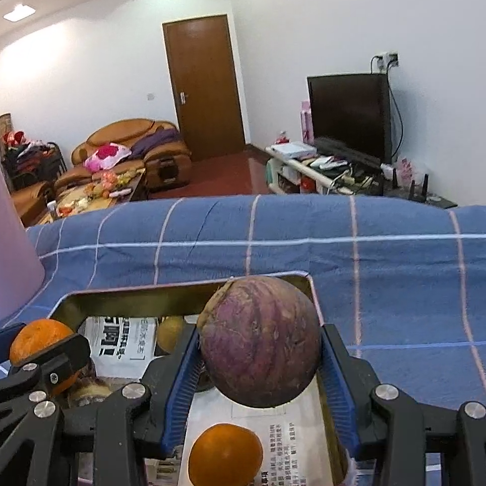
If the camera's view of one object were obstructed by the other after lining them up, which would be doing the obstructing, the purple-brown round fruit near column 260, row 328 or the dark television? -> The purple-brown round fruit.
In this photo, which way should my eyes move to go from the small brown kiwi-like fruit near column 168, row 332 to the purple-brown round fruit near column 260, row 328, right or left? -> Right.
Does the small brown kiwi-like fruit near column 168, row 332 fail to be farther from the camera than the dark television? -> Yes.
Suppose the robot spins its wrist half a turn around the camera's viewing axis. Would the small brown kiwi-like fruit near column 168, row 332 then appear left or right of the purple-brown round fruit near column 260, row 328? -> Right.
